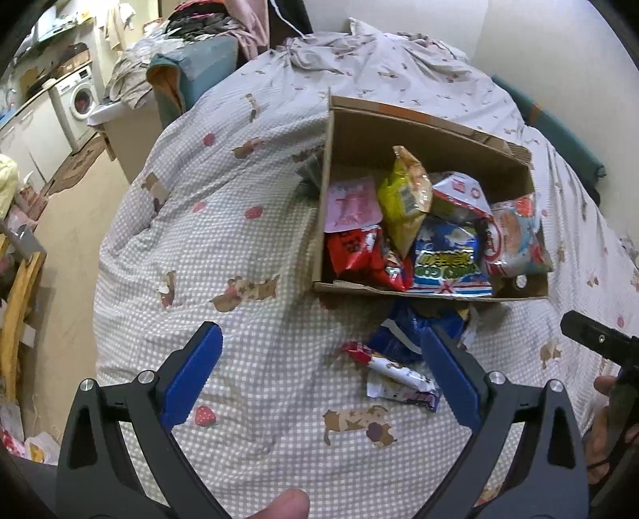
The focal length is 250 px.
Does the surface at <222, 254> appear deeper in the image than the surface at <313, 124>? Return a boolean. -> false
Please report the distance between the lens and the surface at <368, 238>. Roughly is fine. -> 216 millimeters
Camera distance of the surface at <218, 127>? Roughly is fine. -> 363 millimeters
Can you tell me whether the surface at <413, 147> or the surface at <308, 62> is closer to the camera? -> the surface at <413, 147>
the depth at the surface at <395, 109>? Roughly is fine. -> 369 millimeters
